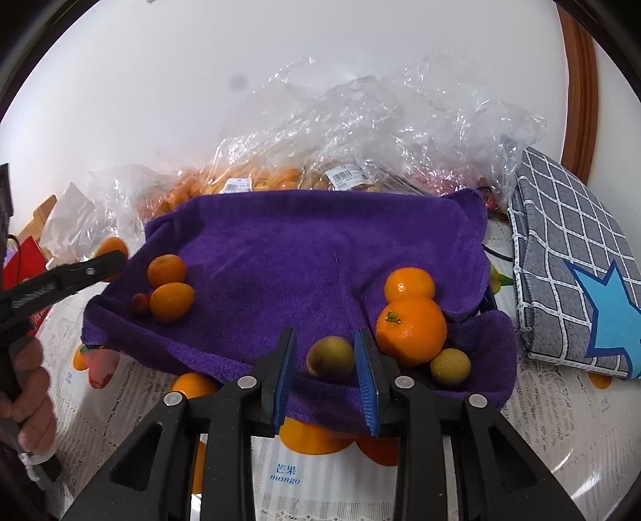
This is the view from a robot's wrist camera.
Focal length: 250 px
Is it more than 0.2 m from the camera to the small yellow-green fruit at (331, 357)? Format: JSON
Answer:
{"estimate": false}
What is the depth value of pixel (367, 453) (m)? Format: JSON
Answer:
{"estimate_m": 0.108}
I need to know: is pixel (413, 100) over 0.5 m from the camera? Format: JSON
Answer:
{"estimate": false}
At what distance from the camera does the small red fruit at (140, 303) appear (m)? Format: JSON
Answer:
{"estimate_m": 0.178}
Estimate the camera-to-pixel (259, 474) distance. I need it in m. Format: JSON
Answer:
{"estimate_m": 0.101}
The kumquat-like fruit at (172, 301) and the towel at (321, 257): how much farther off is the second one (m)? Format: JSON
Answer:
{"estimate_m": 0.054}
